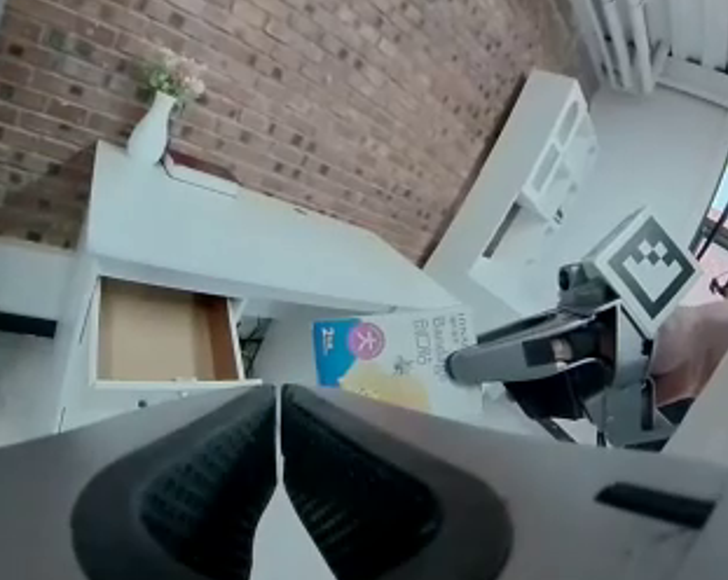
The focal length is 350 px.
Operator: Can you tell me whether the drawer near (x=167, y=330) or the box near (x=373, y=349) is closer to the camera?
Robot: Of the drawer near (x=167, y=330) and the box near (x=373, y=349), the lower depth value goes to the box.
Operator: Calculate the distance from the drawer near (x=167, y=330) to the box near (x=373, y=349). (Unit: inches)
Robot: The 3D distance between the drawer near (x=167, y=330) and the box near (x=373, y=349) comes to 24 inches.
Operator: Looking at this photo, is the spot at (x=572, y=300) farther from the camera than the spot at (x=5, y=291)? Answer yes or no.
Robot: No
